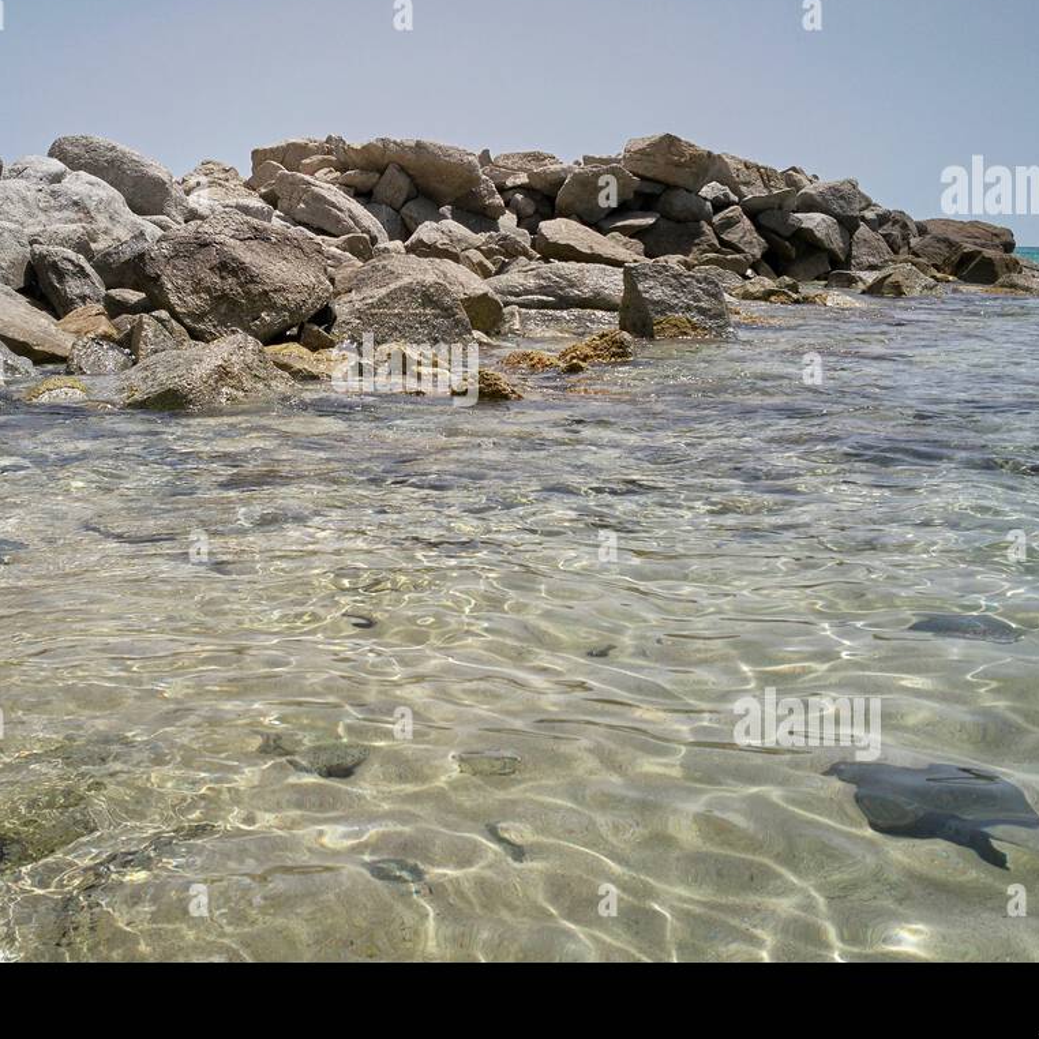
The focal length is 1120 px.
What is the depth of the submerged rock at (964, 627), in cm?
376.0
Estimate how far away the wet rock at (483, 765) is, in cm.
284.8
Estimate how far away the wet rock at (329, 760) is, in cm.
286.1
